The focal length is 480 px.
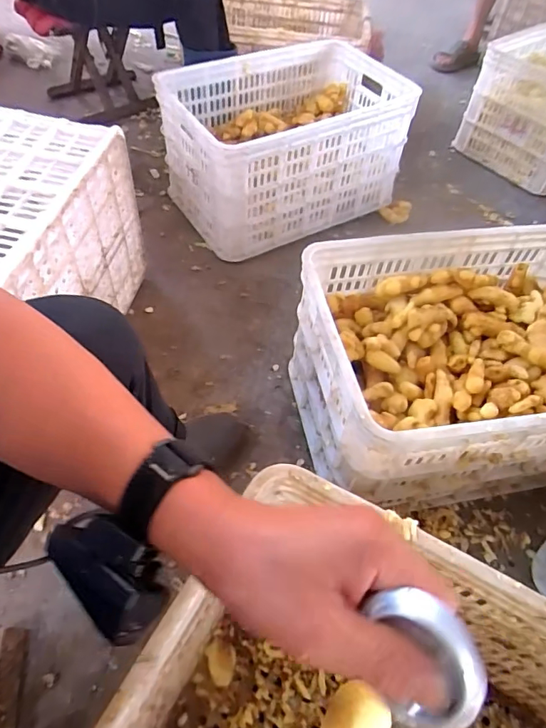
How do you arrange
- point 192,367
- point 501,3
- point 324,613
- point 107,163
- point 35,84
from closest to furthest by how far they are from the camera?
point 324,613 → point 107,163 → point 192,367 → point 35,84 → point 501,3

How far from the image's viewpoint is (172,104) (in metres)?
1.011

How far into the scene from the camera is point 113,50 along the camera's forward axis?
4.719 ft

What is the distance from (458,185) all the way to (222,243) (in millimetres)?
754

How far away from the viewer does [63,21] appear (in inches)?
47.96

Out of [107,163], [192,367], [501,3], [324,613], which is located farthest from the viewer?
[501,3]

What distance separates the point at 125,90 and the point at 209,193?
84.8 centimetres

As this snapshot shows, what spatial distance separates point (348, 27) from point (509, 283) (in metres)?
1.121

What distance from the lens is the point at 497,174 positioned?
1405 mm

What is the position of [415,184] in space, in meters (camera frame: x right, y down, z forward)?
(0.413, -0.523, 1.384)

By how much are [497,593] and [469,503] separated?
0.354 metres

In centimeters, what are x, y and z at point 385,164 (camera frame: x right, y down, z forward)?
(28.1, -49.6, 118.5)

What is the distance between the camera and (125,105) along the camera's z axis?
58.38 inches

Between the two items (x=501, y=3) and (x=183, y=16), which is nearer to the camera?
(x=183, y=16)

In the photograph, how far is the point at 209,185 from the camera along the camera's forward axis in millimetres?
1020

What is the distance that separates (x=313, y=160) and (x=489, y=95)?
72.9cm

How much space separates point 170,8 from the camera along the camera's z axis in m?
1.132

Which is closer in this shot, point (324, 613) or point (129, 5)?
point (324, 613)

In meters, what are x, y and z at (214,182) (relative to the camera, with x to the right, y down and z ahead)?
(-0.121, -0.378, 0.989)

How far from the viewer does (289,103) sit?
1.275 m

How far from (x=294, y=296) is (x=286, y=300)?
0.068 feet

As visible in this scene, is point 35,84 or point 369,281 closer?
point 369,281

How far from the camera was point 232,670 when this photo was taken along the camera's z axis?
62.4 centimetres
